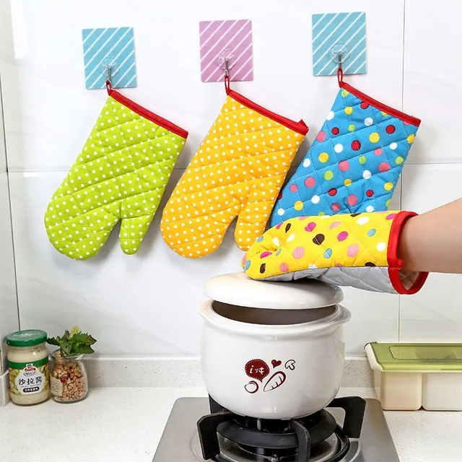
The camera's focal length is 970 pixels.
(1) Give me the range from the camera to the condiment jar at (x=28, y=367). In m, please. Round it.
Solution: About 1.58 meters from the camera.
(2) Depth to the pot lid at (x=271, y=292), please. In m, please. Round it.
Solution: Its depth is about 1.29 meters.
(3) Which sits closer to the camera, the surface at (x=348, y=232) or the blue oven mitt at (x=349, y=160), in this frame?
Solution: The surface at (x=348, y=232) is closest.
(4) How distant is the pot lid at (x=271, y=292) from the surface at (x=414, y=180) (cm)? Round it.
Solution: Close to 41 centimeters.
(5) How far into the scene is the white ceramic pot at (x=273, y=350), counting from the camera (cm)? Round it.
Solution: It's about 129 centimeters away.
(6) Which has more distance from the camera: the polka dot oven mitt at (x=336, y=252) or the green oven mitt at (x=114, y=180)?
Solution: The green oven mitt is the farther one.
